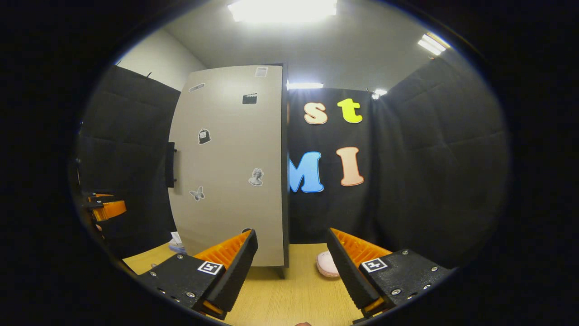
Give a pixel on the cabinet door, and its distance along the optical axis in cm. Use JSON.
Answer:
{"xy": [230, 167], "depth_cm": 34.1}

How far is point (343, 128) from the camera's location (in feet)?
3.361

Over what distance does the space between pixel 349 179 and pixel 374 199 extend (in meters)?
0.257

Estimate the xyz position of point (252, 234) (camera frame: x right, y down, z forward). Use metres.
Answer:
(-0.040, 0.083, 0.136)

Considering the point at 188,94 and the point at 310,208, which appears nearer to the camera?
the point at 188,94

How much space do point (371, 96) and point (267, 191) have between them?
137.7 centimetres

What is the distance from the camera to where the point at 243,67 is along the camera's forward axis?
360 mm

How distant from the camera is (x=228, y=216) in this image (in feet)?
1.110

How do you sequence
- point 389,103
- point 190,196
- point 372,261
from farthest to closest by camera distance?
point 389,103, point 190,196, point 372,261

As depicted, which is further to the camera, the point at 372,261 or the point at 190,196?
the point at 190,196

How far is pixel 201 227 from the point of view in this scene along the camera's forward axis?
0.323m

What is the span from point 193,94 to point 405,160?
112.0cm

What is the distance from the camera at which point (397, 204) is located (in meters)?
0.695

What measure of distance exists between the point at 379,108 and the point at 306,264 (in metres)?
1.338

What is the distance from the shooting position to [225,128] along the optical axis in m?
0.342

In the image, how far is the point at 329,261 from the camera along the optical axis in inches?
16.27

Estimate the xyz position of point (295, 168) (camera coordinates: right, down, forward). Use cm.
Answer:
(3.6, 1.7, 97.0)

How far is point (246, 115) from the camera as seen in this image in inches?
13.87
